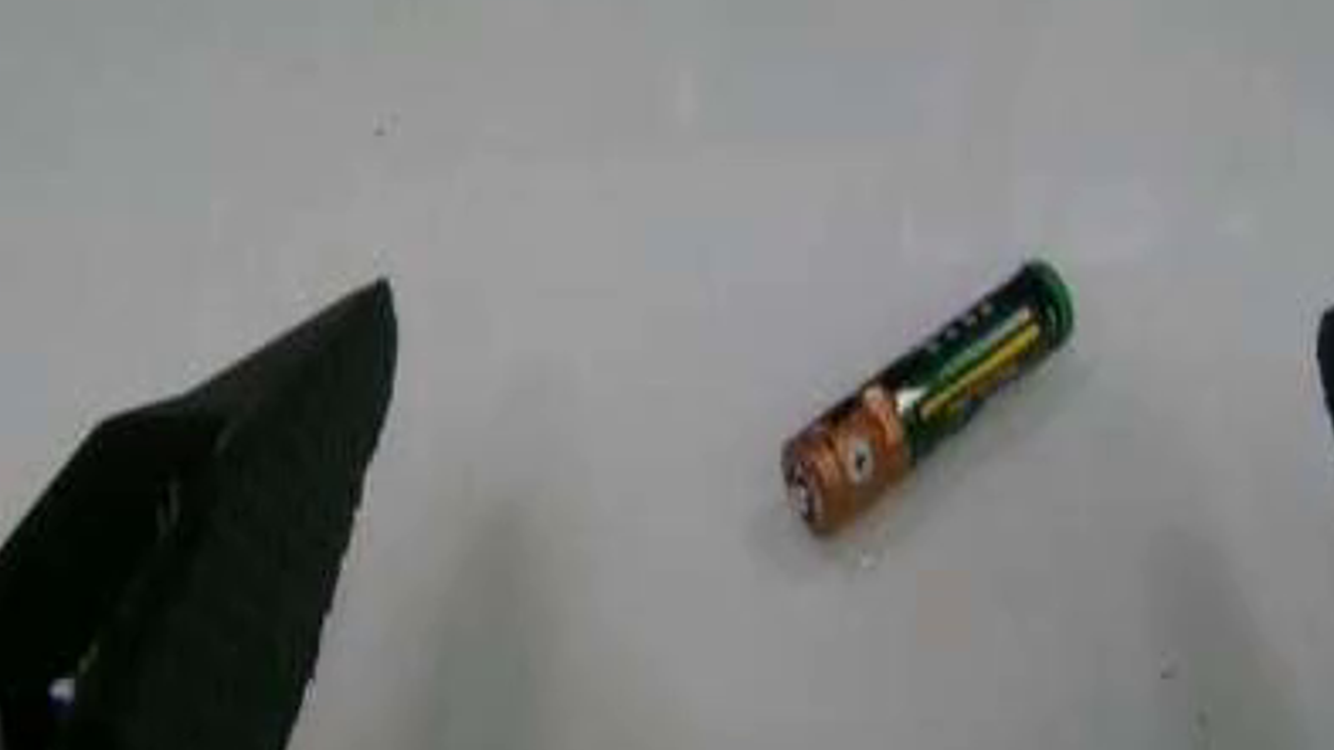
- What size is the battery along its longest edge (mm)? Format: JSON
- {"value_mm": 42}
